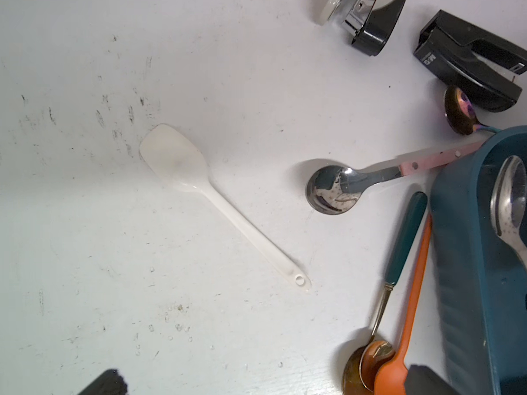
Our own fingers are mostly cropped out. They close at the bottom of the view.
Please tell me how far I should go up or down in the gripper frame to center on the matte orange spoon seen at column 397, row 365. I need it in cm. The up/down move of the end effector in its own frame that lines it up with the matte orange spoon seen at column 397, row 365 is 13.8 centimetres down.
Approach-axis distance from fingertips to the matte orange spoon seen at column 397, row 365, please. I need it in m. Roughly 0.112 metres ahead of the tips.
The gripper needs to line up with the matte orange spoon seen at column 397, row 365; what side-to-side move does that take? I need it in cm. 11.3 centimetres to the right to line up with the matte orange spoon seen at column 397, row 365.
